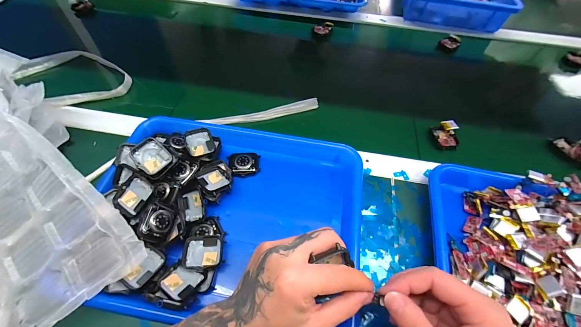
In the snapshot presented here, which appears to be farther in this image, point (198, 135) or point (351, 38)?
point (351, 38)

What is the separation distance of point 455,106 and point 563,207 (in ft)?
3.628

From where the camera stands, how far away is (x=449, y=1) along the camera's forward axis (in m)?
0.566

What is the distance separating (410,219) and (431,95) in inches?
48.99

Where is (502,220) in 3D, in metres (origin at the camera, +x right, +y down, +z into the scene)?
(0.260, 0.070, 0.312)

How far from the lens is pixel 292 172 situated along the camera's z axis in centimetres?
37.9

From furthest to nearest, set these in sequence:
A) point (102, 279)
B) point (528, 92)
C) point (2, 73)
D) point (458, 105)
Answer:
point (458, 105) > point (528, 92) > point (2, 73) > point (102, 279)

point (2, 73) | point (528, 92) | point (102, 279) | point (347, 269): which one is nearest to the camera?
point (347, 269)

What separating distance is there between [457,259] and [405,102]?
4.615ft

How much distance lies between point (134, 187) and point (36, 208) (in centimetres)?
9.5

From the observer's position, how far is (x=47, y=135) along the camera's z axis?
34.8cm

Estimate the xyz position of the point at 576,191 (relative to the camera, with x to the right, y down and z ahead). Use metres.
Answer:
(0.366, 0.036, 0.326)

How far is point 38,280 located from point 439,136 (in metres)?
0.552

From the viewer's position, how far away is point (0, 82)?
292 millimetres

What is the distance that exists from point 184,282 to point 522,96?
1.375 meters

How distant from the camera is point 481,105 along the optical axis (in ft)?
3.780

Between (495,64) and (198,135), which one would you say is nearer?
(198,135)

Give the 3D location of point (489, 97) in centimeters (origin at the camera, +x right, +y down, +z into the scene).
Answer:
(87.7, -28.9, 112.3)

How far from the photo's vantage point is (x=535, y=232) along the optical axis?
0.970ft

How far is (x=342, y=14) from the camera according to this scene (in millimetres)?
623

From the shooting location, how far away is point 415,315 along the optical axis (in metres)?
0.193

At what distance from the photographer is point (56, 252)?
0.264 metres

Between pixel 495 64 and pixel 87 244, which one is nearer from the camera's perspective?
pixel 87 244
